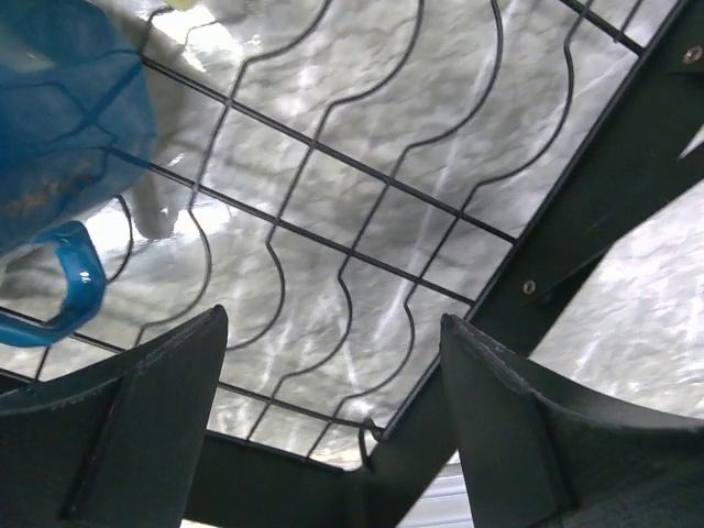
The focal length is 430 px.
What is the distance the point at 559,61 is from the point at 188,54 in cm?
16.1

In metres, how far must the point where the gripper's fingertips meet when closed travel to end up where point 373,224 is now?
0.077

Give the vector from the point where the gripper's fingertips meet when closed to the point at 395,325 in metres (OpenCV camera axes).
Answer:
(0.031, 0.014, 0.089)

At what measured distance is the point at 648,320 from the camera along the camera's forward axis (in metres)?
0.251

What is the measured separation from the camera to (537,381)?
84 millimetres

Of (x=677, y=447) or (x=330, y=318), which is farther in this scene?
(x=330, y=318)

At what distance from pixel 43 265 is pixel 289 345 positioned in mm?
129

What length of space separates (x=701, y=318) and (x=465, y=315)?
0.145 meters

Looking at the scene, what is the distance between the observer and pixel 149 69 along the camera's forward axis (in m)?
0.179

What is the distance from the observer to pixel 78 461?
0.223 feet

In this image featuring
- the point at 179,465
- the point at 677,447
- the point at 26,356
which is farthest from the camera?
the point at 26,356

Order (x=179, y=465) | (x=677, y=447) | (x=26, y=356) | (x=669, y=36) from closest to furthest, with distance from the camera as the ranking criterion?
(x=677, y=447) < (x=179, y=465) < (x=669, y=36) < (x=26, y=356)

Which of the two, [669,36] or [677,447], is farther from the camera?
[669,36]

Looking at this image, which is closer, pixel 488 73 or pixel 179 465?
pixel 179 465

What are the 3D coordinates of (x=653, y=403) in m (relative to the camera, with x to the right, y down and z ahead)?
(0.198, 0.089, 0.278)

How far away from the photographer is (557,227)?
18.6cm

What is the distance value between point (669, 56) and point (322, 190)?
0.503 feet

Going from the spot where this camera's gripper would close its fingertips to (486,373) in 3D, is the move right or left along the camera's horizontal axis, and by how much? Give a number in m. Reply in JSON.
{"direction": "right", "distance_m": 0.036}

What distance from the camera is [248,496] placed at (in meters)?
0.219

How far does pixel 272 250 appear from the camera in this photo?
0.706 feet

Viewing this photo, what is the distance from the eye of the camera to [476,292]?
0.234 meters

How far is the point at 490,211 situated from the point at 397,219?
47 mm

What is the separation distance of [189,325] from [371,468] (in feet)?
0.547

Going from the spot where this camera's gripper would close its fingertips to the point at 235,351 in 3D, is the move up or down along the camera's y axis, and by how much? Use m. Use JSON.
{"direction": "down", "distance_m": 0.029}

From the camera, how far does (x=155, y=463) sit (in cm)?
9.4

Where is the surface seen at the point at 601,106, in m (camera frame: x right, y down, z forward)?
(0.117, -0.075, 0.199)

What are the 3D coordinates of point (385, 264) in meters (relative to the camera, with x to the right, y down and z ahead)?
(0.018, -0.001, 0.223)
